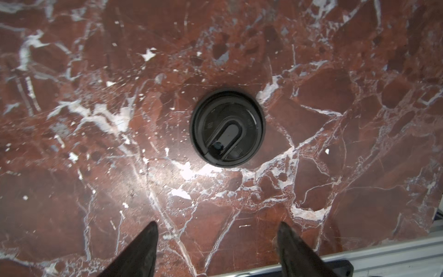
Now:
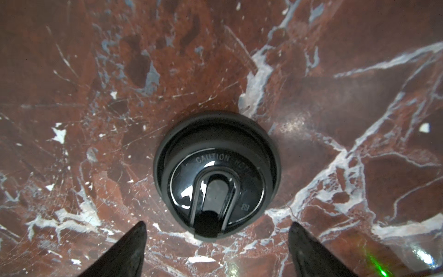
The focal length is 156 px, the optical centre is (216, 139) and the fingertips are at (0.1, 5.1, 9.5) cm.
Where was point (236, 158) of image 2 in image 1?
[249, 117]
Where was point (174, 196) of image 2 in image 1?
[205, 125]
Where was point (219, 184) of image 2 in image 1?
[234, 128]
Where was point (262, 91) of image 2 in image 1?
[269, 95]
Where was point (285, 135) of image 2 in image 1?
[270, 124]
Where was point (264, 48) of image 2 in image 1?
[279, 75]
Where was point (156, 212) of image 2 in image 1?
[174, 139]
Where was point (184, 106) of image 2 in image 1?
[230, 81]
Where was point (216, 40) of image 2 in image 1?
[261, 60]
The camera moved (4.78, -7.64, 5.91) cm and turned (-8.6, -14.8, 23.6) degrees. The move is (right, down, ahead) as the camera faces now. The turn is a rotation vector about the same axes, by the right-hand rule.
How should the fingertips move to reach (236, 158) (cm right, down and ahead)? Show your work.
In image 1: (249, 117)
Lens distortion: small
With the camera's turn undone = (249, 117) rotated by (8.6, 14.8, -23.6) degrees = (277, 68)
Shift in y = 68 - 158 = -90 px
Pixels from centre = 68 - 139 = -71 px
Depth = (focal length · move down - pixels from centre · move ahead) / shift = (156 · (-7.64) - (-71) · 5.91) / (-90) = (-1191.84 - (-419.61)) / (-90) = -772.23 / (-90) = 8.6 cm
Right of the camera = (x - centre x) · depth / focal length = (236 - 216) · 8.6 / 156 = 1.1 cm
Down from the camera = (y - centre y) · depth / focal length = (158 - 139) · 8.6 / 156 = 1.0 cm
From the fingertips = (right, down, depth) - fingertips = (1.1, 1.0, 8.6) - (0.1, 5.1, 9.5) = (1.0, -4.1, -0.9) cm
Would closing now pinch that exact spot? no
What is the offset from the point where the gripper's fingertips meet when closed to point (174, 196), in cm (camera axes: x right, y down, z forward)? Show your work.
In image 1: (205, 125)
Lens distortion: small
With the camera's turn undone = (205, 125) rotated by (8.6, 14.8, -23.6) degrees = (235, 99)
Shift in y = 99 - 196 = -97 px
Pixels from centre = 99 - 139 = -40 px
Depth = (focal length · move down - pixels from centre · move ahead) / shift = (156 · (-7.64) - (-40) · 5.91) / (-97) = (-1191.84 - (-236.4)) / (-97) = -955.44 / (-97) = 9.8 cm
Right of the camera ≈ -2.7 cm
Down from the camera ≈ 3.4 cm
From the fingertips = (right, down, depth) - fingertips = (-2.7, 3.4, 9.8) - (0.1, 5.1, 9.5) = (-2.8, -1.7, 0.3) cm
Would closing now pinch that exact spot? maybe
